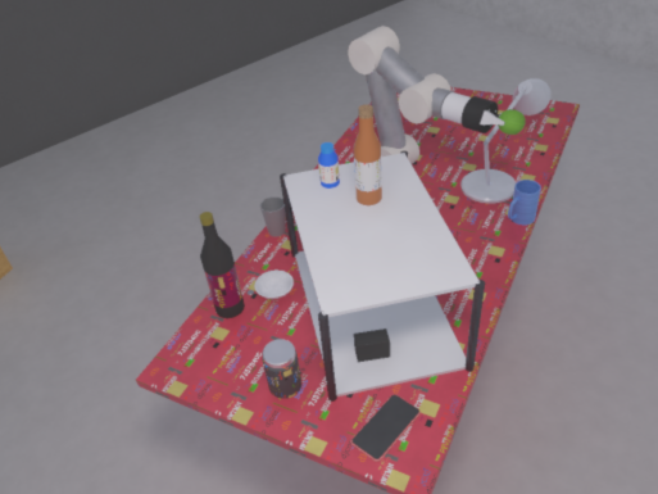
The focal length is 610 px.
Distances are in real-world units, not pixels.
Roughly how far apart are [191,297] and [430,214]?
1.66 m

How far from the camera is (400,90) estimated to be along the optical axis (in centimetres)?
160.4

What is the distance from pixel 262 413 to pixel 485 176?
101.5 cm

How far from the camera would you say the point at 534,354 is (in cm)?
238.3

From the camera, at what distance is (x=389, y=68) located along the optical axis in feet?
5.25

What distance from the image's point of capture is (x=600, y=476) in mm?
1998

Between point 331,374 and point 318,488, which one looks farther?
point 318,488

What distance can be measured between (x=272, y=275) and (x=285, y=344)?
34.8 cm

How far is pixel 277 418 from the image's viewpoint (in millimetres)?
1308

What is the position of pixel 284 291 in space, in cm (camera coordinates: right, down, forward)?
(-11.7, 11.7, 159.3)

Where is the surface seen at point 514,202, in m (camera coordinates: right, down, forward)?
(0.498, -0.120, 1.669)

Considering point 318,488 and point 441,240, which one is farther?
point 318,488

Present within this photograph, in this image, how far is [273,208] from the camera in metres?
1.77

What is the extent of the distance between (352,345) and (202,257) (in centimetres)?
40.8

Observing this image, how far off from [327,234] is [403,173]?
27.9 cm

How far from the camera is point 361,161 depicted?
133.6cm

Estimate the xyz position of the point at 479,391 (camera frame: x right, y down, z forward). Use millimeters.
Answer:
(552, 534, 2272)

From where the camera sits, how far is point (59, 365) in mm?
2510

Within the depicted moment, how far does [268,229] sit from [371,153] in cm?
53.2

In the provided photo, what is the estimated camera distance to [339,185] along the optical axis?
4.856ft
